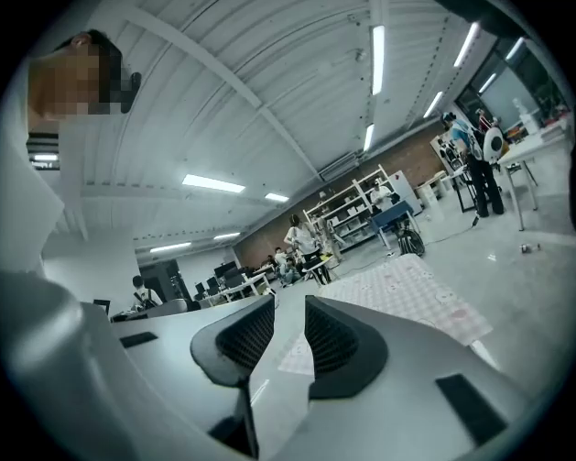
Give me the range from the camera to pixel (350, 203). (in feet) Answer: 13.5ft
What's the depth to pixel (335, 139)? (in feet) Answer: 9.7ft
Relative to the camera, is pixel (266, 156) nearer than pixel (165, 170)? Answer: No
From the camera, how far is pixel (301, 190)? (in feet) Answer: 16.2ft
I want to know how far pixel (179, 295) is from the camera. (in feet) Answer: 15.0ft
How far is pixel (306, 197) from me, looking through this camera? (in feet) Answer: 16.1ft
